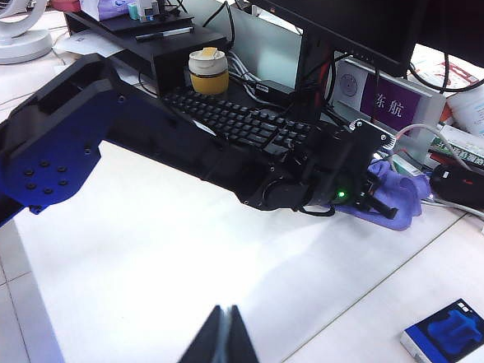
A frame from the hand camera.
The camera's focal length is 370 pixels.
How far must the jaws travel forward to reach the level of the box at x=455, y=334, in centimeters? 20.5cm
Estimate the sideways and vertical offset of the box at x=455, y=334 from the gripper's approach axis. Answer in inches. 8.9in right / 12.1in down
